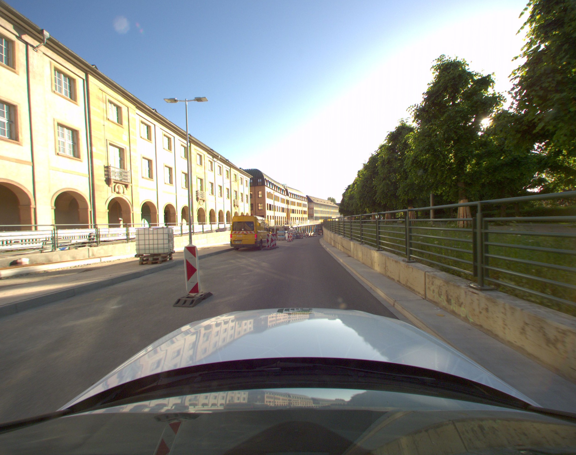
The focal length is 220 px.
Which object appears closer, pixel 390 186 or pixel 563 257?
pixel 563 257

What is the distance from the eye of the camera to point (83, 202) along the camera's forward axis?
1612 centimetres

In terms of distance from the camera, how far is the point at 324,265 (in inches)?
342

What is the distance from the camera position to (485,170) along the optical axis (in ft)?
40.3

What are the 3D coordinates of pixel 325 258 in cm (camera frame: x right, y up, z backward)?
(169, -158, -1085)

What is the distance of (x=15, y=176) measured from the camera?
12.1 meters

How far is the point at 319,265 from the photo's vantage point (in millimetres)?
8615

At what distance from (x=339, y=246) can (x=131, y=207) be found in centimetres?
1922

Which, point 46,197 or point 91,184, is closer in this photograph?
point 46,197

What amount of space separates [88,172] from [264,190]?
51.4 meters

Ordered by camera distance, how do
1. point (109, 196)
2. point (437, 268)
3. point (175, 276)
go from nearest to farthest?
point (437, 268), point (175, 276), point (109, 196)

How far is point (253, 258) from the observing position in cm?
1126

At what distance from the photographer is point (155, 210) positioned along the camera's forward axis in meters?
23.6

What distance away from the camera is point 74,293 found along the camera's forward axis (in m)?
5.03

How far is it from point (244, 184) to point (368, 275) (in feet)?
160

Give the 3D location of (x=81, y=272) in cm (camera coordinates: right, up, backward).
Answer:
(-757, -165, -774)

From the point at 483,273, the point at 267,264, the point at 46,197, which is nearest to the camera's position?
the point at 483,273

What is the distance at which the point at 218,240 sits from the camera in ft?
89.3

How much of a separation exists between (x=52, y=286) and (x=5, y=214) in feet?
49.5

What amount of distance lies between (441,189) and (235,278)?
14522 mm

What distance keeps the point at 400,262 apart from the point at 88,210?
21.1 m

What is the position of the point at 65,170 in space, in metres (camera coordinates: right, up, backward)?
(-15.41, 3.72, -14.69)

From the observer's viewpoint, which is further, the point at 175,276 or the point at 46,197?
the point at 46,197
